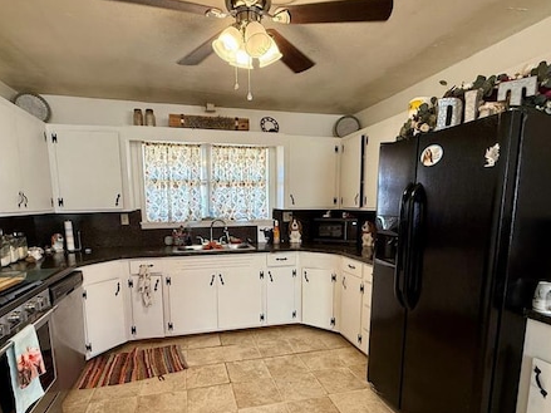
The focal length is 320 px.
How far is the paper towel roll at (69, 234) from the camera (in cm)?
309.7
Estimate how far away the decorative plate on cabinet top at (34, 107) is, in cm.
304.1
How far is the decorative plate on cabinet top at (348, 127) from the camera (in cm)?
388.7
